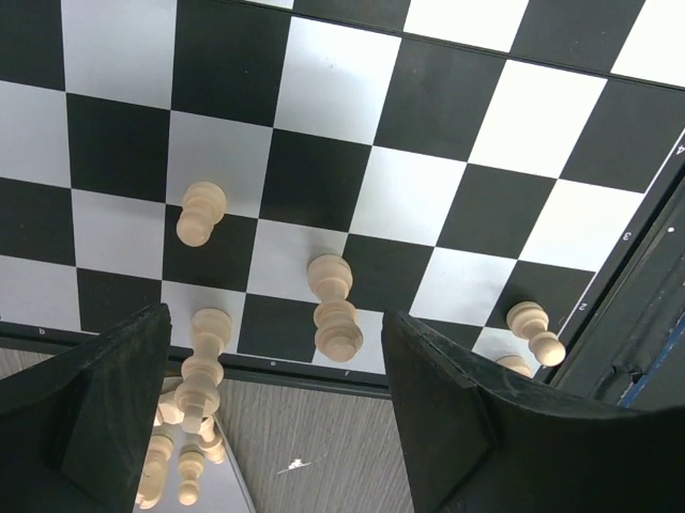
The horizontal direction the board @ (435, 143) must move in the image to reach the toppled pawn @ (204, 197) is left.
In this picture, the toppled pawn @ (204, 197) is positioned, with respect to the dozen pale beige wooden chessmen @ (337, 337), to the left.
In this shot, the vertical image direction of the board @ (435, 143) with respect to the dozen pale beige wooden chessmen @ (337, 337) is up.
In this shot, the vertical image direction of the dozen pale beige wooden chessmen @ (337, 337) with respect to the toppled pawn @ (204, 197) is down.
